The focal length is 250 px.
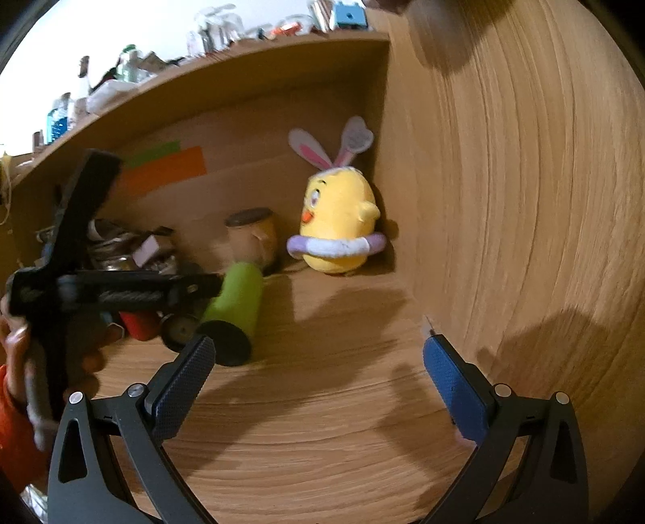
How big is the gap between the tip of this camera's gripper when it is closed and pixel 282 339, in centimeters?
18.1

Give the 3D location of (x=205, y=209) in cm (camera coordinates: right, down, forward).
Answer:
(-23.5, -12.4, 48.2)

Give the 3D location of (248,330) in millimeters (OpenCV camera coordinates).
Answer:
(-73, 66, 254)

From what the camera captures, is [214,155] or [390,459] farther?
[214,155]

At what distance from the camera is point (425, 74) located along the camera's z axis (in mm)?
174

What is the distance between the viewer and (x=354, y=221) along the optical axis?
358 millimetres

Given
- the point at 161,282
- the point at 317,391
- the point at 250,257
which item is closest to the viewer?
the point at 161,282

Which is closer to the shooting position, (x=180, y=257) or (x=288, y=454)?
(x=288, y=454)

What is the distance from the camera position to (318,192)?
1.246 ft

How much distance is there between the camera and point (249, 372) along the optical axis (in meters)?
0.251

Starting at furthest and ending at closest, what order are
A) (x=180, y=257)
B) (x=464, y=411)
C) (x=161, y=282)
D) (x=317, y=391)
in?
(x=180, y=257)
(x=317, y=391)
(x=161, y=282)
(x=464, y=411)

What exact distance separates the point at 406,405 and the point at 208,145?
533 millimetres

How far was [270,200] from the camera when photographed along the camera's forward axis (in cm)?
49.3

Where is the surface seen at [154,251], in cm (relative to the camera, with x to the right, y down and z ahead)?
(-32.8, -3.4, 42.7)

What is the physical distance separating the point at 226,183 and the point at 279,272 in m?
0.214

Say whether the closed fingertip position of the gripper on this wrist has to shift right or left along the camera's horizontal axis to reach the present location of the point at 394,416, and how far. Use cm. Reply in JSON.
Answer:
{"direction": "right", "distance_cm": 6.5}

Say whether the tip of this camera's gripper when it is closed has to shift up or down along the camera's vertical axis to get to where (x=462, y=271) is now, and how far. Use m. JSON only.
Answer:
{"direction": "up", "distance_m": 0.034}

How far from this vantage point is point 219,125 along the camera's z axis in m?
0.412

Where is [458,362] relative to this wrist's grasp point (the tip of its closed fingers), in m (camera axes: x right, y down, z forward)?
(0.054, 0.000, -0.048)

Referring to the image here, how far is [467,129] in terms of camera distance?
0.152m

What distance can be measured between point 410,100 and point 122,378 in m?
0.501

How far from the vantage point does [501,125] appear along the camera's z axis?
11.4 cm

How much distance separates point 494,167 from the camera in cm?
13.7

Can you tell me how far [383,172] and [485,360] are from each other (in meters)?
0.306

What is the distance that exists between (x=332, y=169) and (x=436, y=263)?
0.229 meters

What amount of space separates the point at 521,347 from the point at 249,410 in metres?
0.240

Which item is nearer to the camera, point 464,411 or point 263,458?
point 464,411
